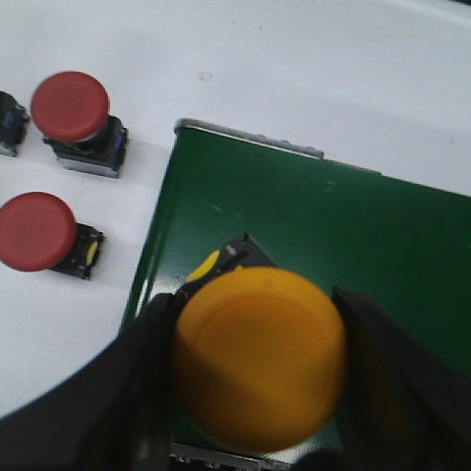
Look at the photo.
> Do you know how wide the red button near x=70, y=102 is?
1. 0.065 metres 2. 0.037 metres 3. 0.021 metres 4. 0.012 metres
2
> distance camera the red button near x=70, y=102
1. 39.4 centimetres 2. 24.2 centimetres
2
